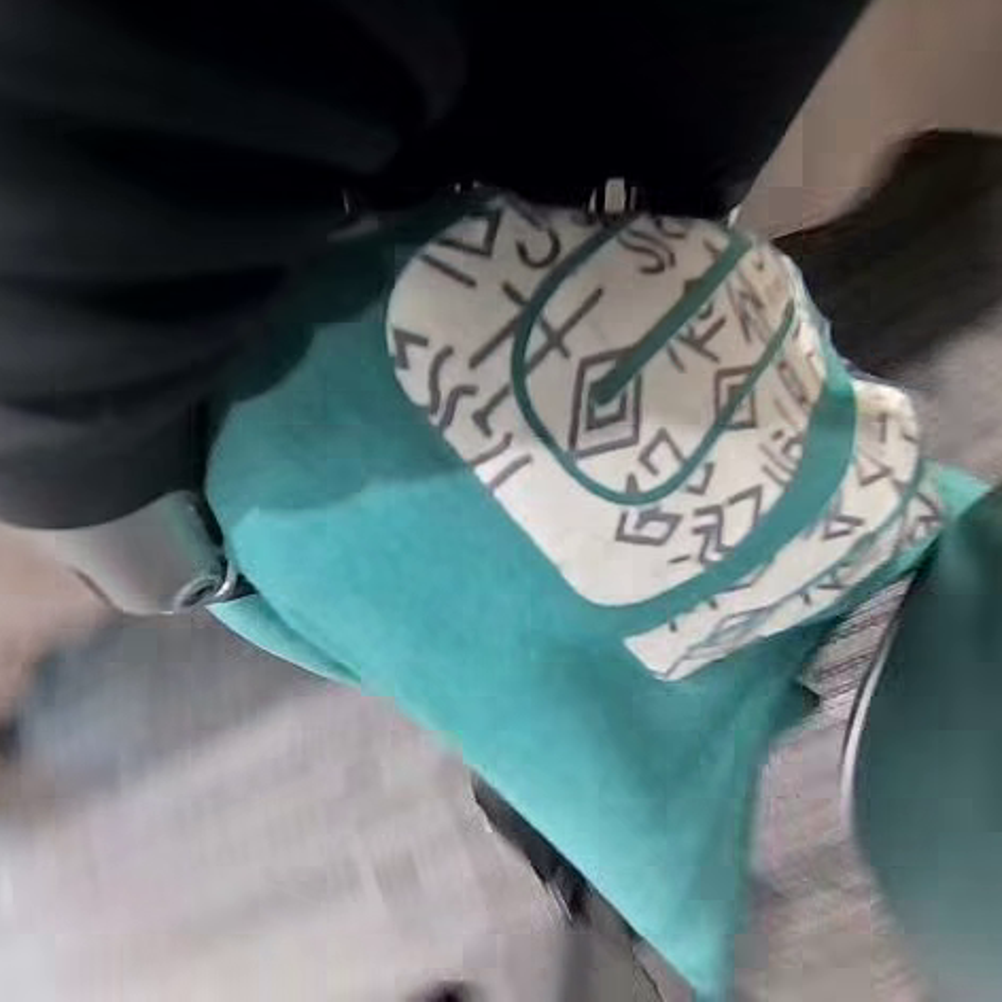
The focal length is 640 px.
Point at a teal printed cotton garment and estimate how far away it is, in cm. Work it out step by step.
Pixel: (482, 682)
Edges: (442, 736), (799, 276)
Apparent size = √((799 − 442)² + (736 − 276)²) = 582 px
Real size ≈ 8.0 cm
Depth = focal length × real size ÷ apparent size = 640 × 8.0 ÷ 582 = 8.8 cm
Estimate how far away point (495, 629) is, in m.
0.078
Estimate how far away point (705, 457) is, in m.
0.088
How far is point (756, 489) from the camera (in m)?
0.090
